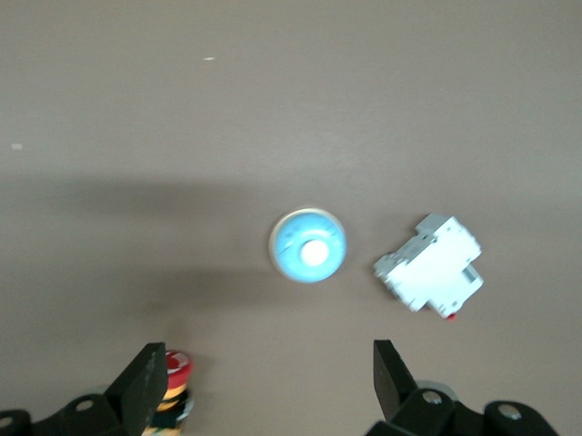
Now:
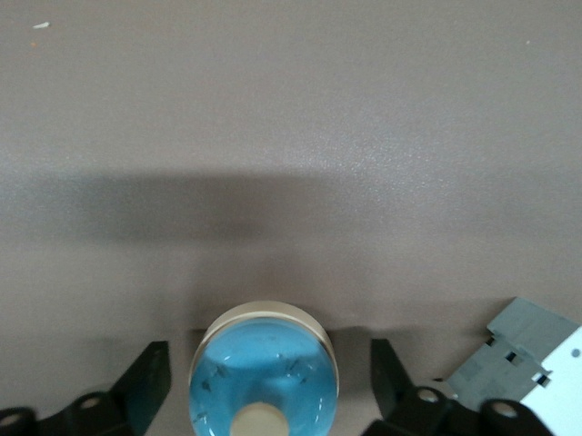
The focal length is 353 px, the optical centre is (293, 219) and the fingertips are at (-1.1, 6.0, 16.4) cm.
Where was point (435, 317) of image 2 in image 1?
[390, 221]
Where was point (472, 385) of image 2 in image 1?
[407, 251]
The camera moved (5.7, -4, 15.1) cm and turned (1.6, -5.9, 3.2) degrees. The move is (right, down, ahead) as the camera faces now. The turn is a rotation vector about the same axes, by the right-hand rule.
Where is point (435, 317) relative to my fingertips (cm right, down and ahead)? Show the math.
Same point in image 1: (390, 221)
Lens distortion: small
Corrected for the turn = (390, 221) rotated by (-1.6, 5.9, -3.2) degrees = (431, 224)
Shift in y = 224 - 317 = -93 px
Pixels from centre = 224 - 219 = 5 px
Depth = (focal length × move down - pixels from centre × move ahead) / shift = (353 × (-4) - 5 × 15.1) / (-93) = (-1412 - 75.5) / (-93) = -1487.5 / (-93) = 16.0 cm
Right of the camera = (x - centre x) × depth / focal length = (435 - 293) × 16.0 / 353 = 6.4 cm
Down from the camera = (y - centre y) × depth / focal length = (317 - 219) × 16.0 / 353 = 4.4 cm
From the fingertips = (right, down, depth) - fingertips = (6.4, 4.4, 16.0) - (-1.1, 6.0, 16.4) = (7.5, -1.6, -0.4) cm
Is that point where the fingertips would close? no
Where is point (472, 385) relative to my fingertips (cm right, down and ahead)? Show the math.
Same point in image 1: (407, 251)
Lens distortion: small
Corrected for the turn = (407, 251) rotated by (-1.6, 5.9, -3.2) degrees = (451, 255)
Shift in y = 255 - 385 = -130 px
Pixels from centre = 255 - 219 = 36 px
Depth = (focal length × move down - pixels from centre × move ahead) / shift = (353 × (-4) - 36 × 15.1) / (-130) = (-1412 - 543.6) / (-130) = -1955.6 / (-130) = 15.0 cm
Right of the camera ≈ 7.7 cm
Down from the camera ≈ 7.2 cm
From the fingertips = (right, down, depth) - fingertips = (7.7, 7.2, 15.0) - (-1.1, 6.0, 16.4) = (8.8, 1.2, -1.4) cm
Is that point where the fingertips would close? no
